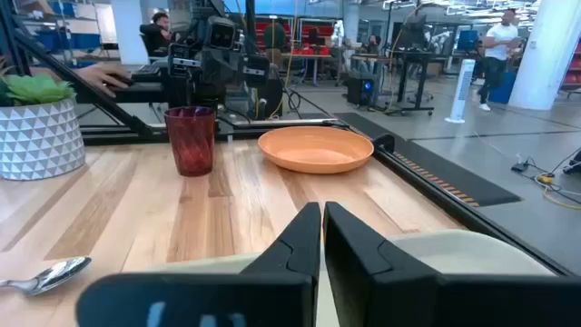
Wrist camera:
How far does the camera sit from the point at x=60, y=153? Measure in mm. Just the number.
518
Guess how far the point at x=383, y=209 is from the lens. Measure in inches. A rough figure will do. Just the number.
18
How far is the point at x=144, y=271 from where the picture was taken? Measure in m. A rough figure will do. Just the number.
0.32
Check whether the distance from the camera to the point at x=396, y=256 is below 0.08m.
yes
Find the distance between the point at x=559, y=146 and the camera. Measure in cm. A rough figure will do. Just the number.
386
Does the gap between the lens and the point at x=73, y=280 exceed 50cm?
no
